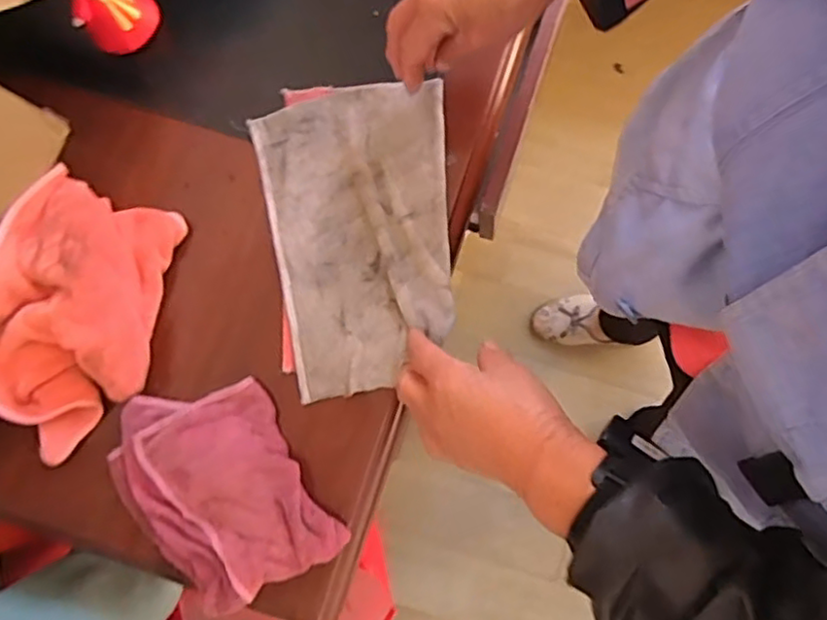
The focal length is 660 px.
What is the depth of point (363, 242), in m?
0.514
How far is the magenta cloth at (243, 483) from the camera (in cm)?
47.5
